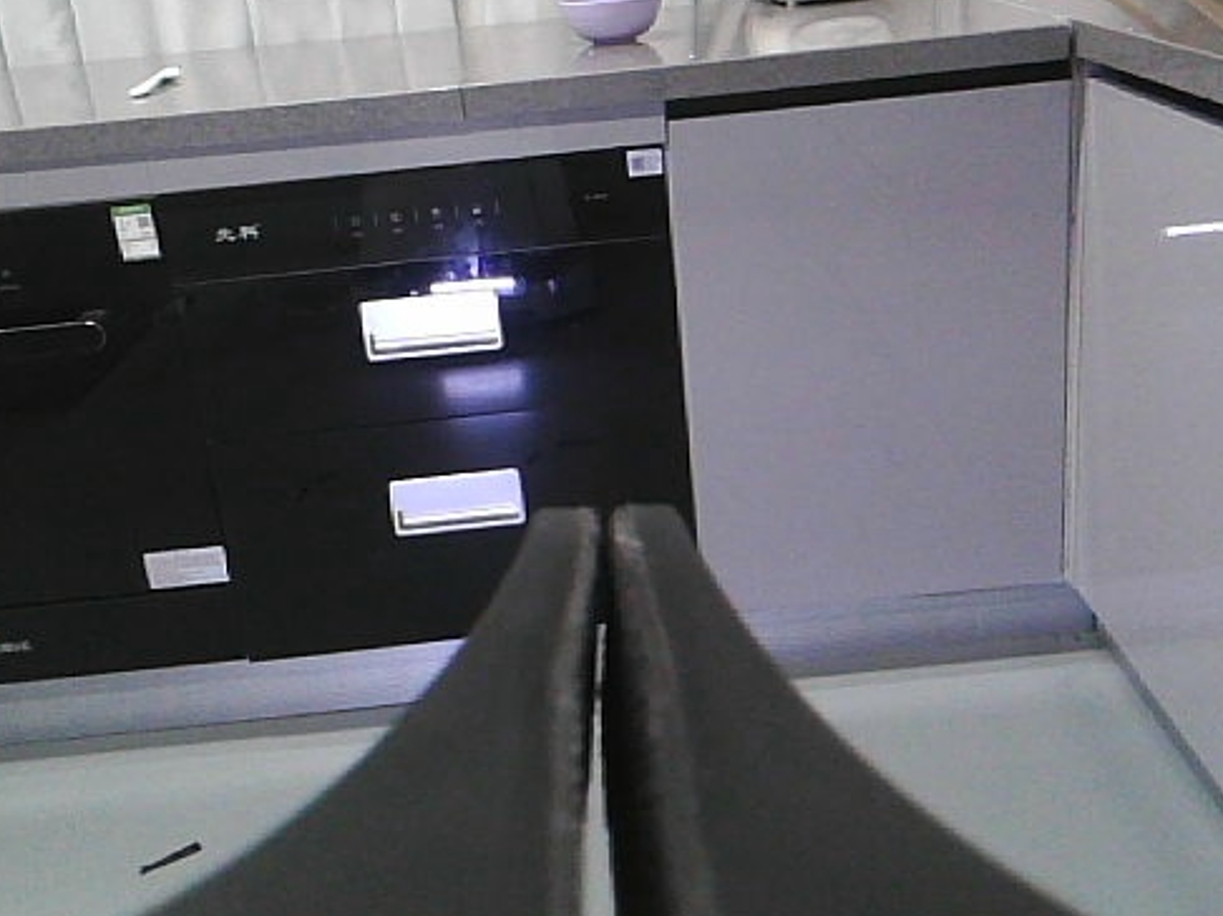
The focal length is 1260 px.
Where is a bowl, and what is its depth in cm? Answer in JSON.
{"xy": [617, 13], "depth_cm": 158.4}
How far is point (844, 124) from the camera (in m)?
1.441
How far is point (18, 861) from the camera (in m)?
1.489
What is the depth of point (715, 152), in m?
1.450
